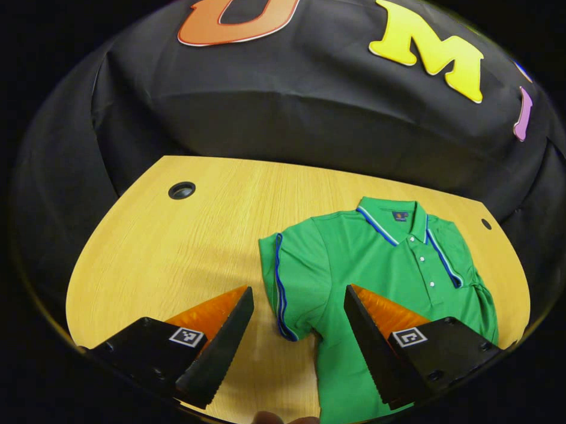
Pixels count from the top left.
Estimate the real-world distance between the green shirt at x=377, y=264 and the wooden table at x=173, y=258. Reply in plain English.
In the real scene, the green shirt at x=377, y=264 and the wooden table at x=173, y=258 are separated by 280 millimetres, point to point.
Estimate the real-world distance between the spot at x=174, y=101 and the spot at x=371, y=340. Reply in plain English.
In the real scene, the spot at x=174, y=101 and the spot at x=371, y=340 are separated by 516 millimetres, point to point.
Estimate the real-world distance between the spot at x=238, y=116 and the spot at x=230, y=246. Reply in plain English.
In the real scene, the spot at x=238, y=116 and the spot at x=230, y=246 are separated by 297 millimetres, point to point.
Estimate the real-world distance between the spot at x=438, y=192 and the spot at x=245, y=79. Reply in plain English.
In the real scene, the spot at x=438, y=192 and the spot at x=245, y=79 are separated by 606 millimetres, point to point.
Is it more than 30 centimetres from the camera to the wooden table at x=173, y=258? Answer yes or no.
no
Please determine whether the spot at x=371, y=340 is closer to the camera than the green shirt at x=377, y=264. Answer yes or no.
yes
